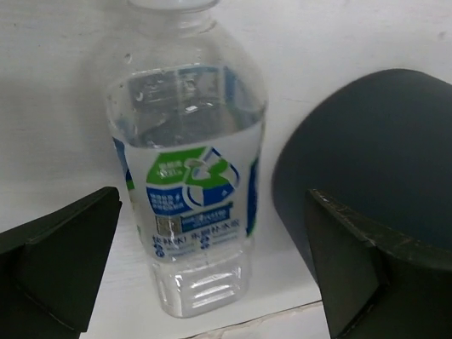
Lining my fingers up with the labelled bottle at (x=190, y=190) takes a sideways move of 0.007 m to the left.
